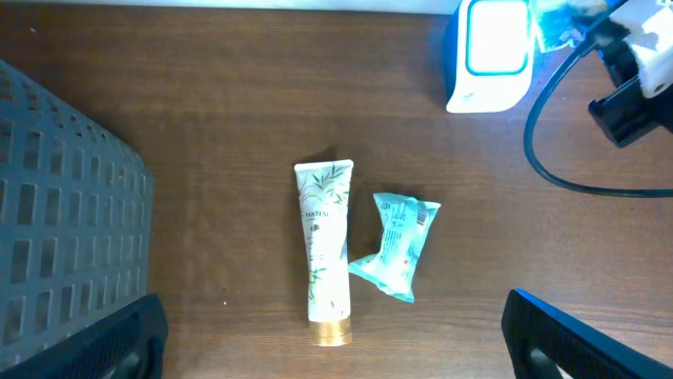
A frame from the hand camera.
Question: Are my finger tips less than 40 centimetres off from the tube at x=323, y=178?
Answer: yep

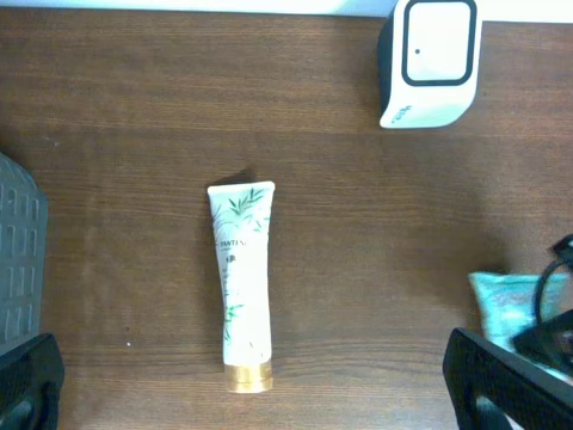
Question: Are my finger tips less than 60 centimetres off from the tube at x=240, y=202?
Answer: yep

